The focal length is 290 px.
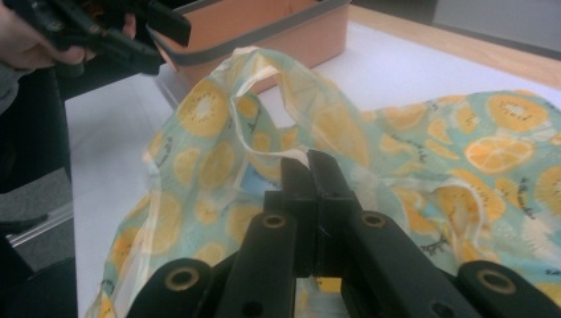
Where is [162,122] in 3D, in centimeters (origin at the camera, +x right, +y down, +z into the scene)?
(-15.8, -4.8, 38.5)

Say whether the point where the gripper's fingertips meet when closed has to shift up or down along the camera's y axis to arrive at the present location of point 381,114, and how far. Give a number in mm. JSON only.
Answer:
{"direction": "up", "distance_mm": 52}

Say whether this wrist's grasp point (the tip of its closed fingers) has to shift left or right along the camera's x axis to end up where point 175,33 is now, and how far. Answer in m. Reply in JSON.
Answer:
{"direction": "left", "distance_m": 0.110}

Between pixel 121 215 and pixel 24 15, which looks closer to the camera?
pixel 24 15

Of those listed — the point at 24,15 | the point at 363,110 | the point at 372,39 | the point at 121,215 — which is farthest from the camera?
the point at 372,39

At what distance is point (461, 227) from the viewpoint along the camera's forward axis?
0.679 ft

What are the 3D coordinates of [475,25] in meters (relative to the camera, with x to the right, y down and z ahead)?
(1.012, -0.686, 1.475)

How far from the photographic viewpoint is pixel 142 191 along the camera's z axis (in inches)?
11.87

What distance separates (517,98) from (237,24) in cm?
43.4

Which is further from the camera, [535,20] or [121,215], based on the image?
[535,20]

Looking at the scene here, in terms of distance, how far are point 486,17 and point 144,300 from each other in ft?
6.138

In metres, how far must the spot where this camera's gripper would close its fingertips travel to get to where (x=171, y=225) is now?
0.149

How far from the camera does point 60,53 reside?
0.850ft

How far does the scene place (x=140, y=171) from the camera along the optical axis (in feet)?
1.063

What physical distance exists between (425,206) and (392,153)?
0.060 metres

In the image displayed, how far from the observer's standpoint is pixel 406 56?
404mm

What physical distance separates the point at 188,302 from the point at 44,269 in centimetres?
44.7

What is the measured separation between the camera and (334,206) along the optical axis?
0.078 meters

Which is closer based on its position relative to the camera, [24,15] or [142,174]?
[24,15]

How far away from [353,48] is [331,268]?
0.425 m

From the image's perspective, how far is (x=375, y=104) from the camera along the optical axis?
1.117 feet

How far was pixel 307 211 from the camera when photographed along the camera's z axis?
0.080 meters

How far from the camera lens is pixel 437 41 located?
44.8cm

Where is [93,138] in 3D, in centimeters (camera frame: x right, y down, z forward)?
(-25.1, -2.7, 38.4)

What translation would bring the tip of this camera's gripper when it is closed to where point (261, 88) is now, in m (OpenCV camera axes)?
(-0.035, -0.104, 0.285)

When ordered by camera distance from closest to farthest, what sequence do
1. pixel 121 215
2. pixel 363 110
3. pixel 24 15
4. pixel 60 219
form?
pixel 24 15, pixel 121 215, pixel 363 110, pixel 60 219
